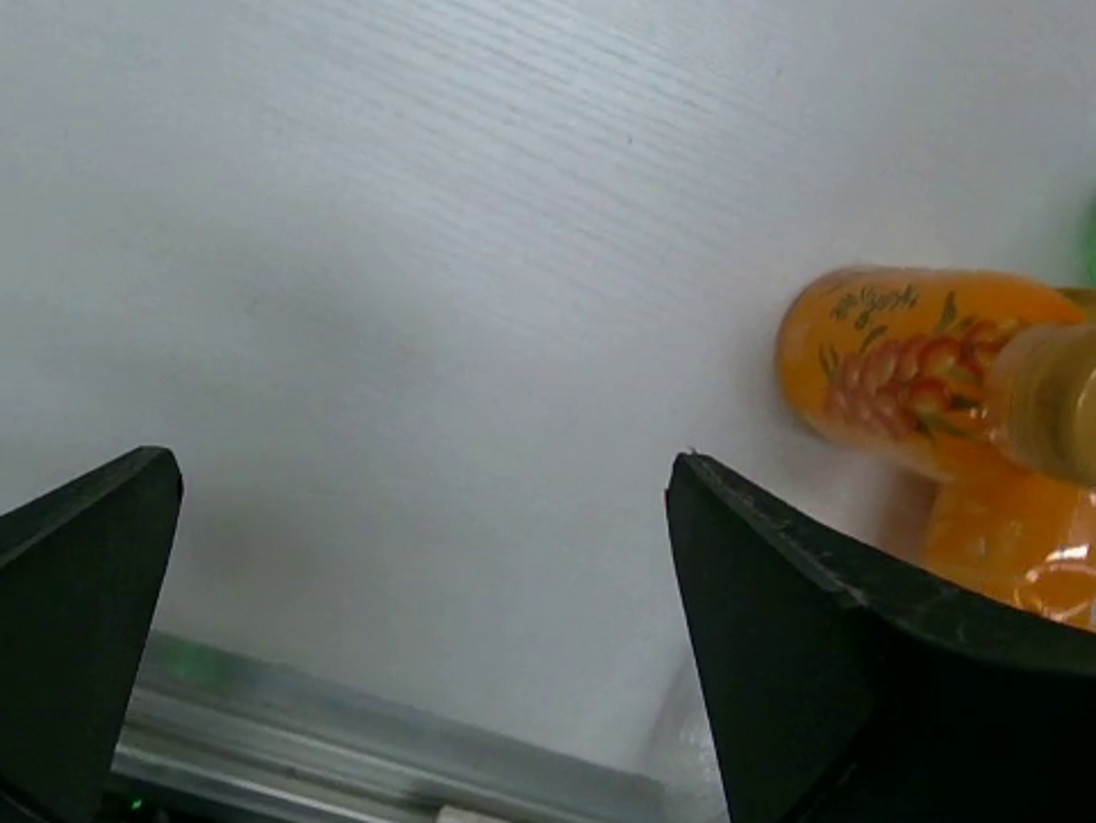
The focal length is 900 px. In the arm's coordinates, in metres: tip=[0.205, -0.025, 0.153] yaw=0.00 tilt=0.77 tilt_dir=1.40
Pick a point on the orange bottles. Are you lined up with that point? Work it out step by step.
Orange bottles: at (924, 362)
Spot straight below the gripper: (364, 364)
Gap right in the picture ≈ 0.145 m
Gap up in the picture ≈ 0.007 m
Picture right, in the arm's axes = (cos(yaw), sin(yaw)) = (cos(0.00), sin(0.00)) = (1.000, 0.000)
Picture up, in the arm's axes = (-sin(yaw), cos(yaw)) = (0.000, 1.000)
Move = gap right × picture right + gap up × picture up = 0.145 × (1.000, 0.000) + 0.007 × (0.000, 1.000) = (0.145, 0.007) m
Target = tip + move = (0.205, -0.025) + (0.145, 0.007) = (0.350, -0.018) m
Length of the move = √(0.145² + 0.007²) = 0.145 m
Lined up (within 0.02 m)? 0.145 ≥ 0.02, so no
